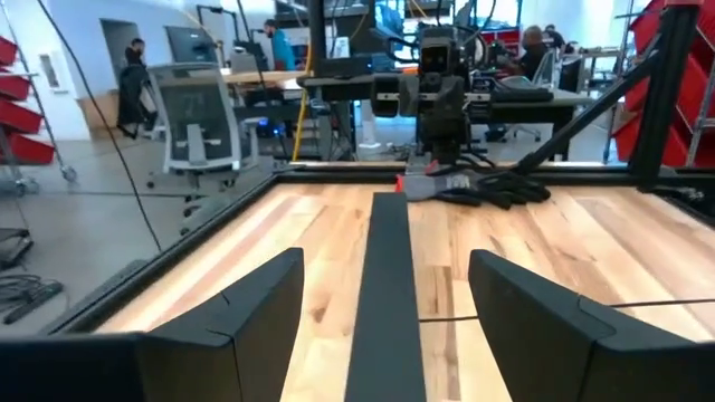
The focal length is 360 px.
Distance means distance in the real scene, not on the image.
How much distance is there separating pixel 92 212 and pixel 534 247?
3038 mm

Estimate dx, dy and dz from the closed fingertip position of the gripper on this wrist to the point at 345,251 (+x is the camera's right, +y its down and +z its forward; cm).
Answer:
(-2.9, 3.9, 34.1)

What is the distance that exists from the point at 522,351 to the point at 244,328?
0.060 m

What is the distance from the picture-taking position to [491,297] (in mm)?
93

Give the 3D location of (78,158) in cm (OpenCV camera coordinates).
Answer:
(-311.9, -51.7, 396.0)

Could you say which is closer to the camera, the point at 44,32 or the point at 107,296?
the point at 107,296

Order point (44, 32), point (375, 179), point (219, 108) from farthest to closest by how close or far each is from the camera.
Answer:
1. point (44, 32)
2. point (219, 108)
3. point (375, 179)

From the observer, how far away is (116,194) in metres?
2.908

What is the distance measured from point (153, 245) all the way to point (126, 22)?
3400 mm

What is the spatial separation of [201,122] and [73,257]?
1.043 metres

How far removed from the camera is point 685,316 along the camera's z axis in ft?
1.023

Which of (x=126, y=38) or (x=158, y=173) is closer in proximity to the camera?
(x=158, y=173)

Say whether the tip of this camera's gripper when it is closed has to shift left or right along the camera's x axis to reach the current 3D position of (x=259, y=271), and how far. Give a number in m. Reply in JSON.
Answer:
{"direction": "left", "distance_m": 0.034}

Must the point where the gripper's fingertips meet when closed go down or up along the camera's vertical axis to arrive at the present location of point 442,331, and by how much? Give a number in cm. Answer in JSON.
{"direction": "down", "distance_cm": 9.1}

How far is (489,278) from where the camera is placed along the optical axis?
0.306ft

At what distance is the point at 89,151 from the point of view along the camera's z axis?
4214mm

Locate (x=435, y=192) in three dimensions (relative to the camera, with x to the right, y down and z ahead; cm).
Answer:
(12.3, -2.0, 59.8)

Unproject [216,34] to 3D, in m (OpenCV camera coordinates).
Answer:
(-1.610, -1.904, 4.004)

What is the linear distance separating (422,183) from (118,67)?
487.7 centimetres

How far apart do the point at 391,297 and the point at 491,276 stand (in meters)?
0.223

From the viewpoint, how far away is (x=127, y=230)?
89.68 inches

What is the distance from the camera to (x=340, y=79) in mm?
953

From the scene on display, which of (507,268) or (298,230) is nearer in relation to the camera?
(507,268)

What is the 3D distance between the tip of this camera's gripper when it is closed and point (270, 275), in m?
0.040

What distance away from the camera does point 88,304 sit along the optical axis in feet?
1.170

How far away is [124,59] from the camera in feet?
13.866

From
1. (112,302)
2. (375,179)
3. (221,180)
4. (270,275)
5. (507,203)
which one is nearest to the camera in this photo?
(270,275)
